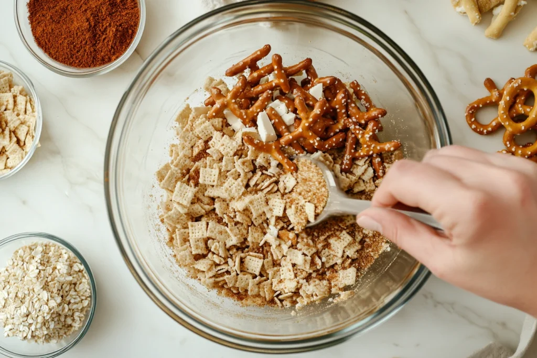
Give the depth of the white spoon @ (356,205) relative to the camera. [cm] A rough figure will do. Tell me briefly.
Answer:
The distance from the camera to the white spoon @ (356,205) is 40 cm.
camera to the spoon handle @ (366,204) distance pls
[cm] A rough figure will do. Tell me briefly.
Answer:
In this image, the depth of the spoon handle @ (366,204) is roughly 40 cm.
